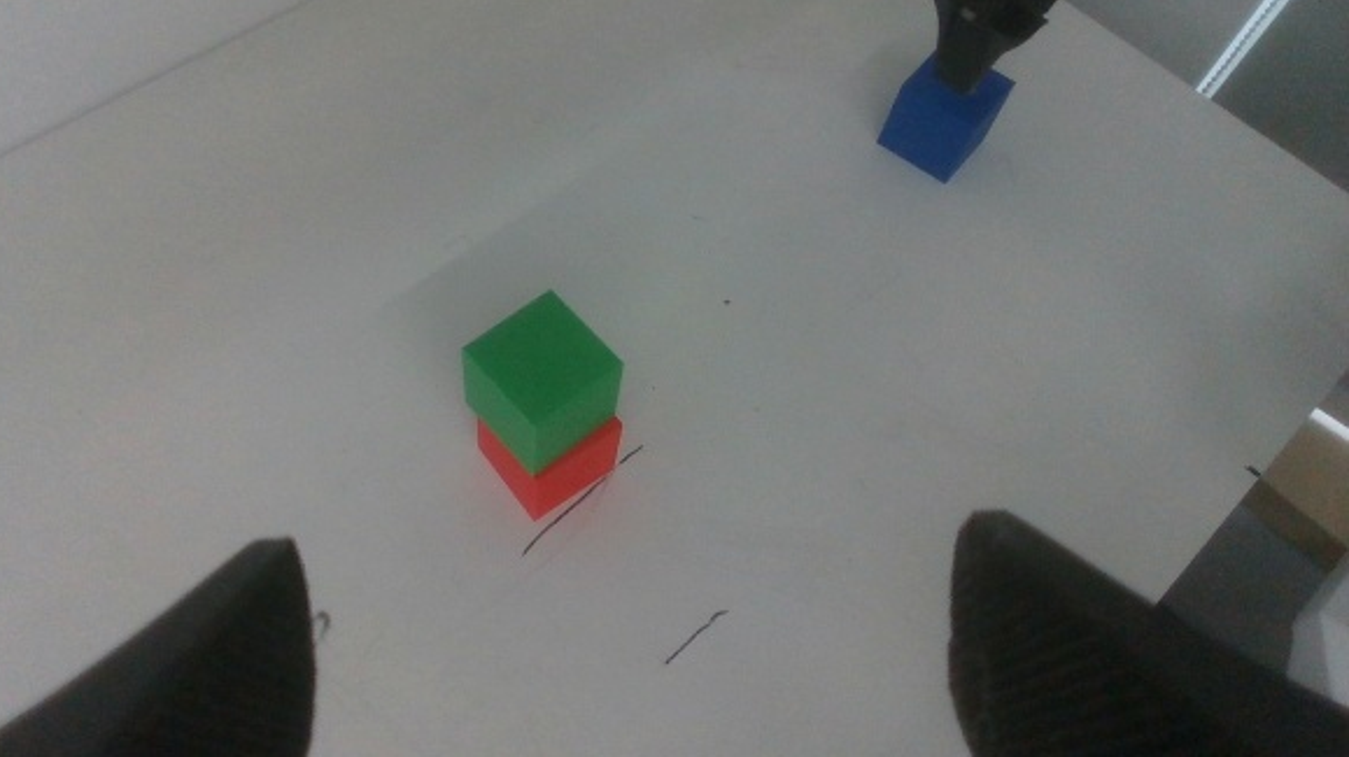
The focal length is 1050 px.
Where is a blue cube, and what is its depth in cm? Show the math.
Pixel: (937, 124)
Edges: (902, 86), (984, 135)
Size in the image = √((984 − 902)² + (135 − 86)²) = 96 px
Actual size ≈ 5.5 cm
Distance = focal length × actual size / size in the image = 1050 × 5.5 / 96 = 60.2 cm
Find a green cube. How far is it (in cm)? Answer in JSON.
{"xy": [544, 373], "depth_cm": 42.5}
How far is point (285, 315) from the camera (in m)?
0.577
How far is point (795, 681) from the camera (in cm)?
48.3
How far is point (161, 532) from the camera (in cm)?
50.8
